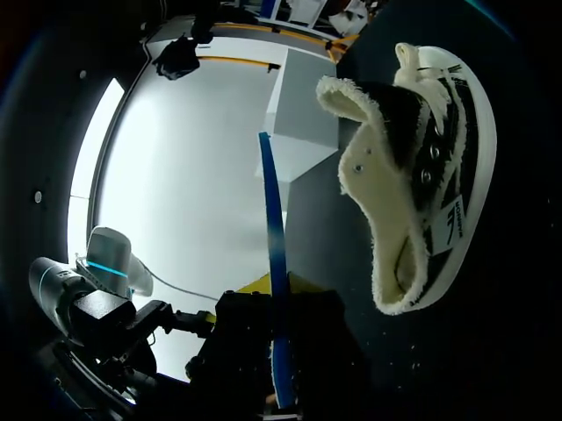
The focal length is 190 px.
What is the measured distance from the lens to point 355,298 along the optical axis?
0.241 metres

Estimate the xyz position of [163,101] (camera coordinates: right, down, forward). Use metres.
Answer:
(-1.197, -1.089, 1.366)

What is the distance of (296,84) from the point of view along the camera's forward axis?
35.3 cm

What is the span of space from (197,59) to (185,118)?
61.9 cm

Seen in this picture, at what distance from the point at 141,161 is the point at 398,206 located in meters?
1.856

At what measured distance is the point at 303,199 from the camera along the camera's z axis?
54.5cm

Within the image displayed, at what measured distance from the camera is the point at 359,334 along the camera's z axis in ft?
0.670

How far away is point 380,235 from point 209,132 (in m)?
1.647

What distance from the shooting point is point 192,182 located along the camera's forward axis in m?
1.409

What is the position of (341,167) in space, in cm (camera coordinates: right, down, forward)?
(5.1, -3.5, 15.2)

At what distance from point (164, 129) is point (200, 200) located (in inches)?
31.32

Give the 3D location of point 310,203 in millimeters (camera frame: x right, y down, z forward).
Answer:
(75, -15, 487)

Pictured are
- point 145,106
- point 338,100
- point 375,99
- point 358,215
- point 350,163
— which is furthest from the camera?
point 145,106

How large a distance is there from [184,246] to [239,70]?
1.834 m

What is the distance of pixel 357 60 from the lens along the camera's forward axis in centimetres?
28.2

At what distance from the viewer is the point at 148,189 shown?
1.315 m

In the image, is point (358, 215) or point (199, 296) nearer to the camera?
point (358, 215)

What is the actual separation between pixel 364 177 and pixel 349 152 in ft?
0.082

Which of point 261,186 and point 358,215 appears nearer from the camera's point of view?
point 358,215

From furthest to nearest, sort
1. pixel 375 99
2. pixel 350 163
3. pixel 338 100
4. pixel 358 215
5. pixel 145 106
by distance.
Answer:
pixel 145 106, pixel 358 215, pixel 350 163, pixel 338 100, pixel 375 99

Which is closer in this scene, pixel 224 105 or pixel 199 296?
pixel 199 296

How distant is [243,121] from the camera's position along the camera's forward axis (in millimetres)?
1520

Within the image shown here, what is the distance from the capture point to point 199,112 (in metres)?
1.438
